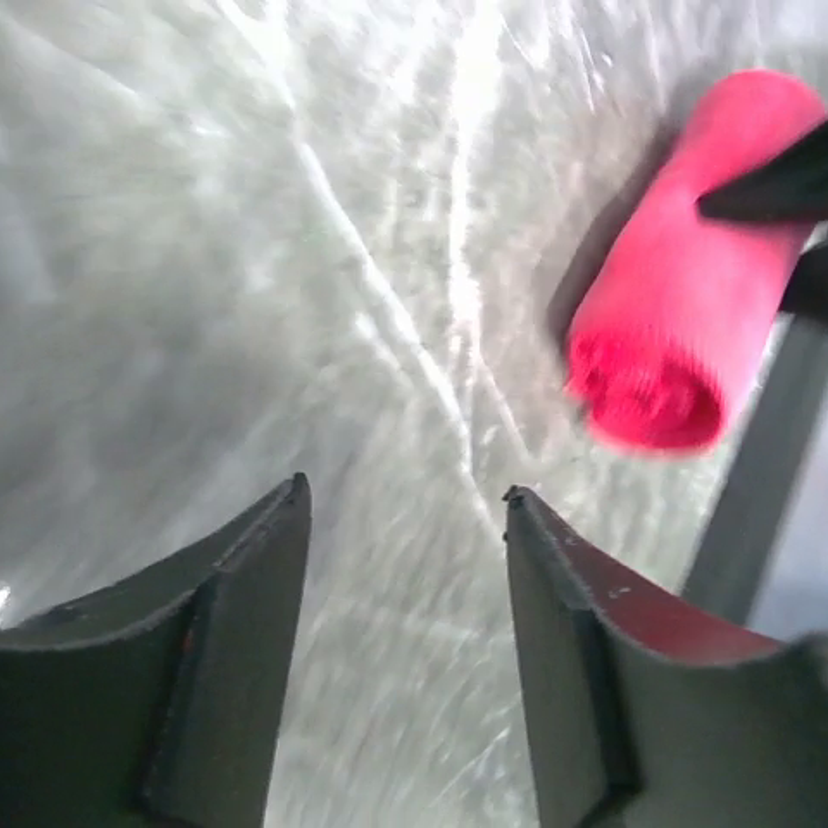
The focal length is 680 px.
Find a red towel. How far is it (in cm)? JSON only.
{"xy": [670, 328], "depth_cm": 23.3}
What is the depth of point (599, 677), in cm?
6.5
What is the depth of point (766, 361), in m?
0.439
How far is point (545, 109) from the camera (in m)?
0.248
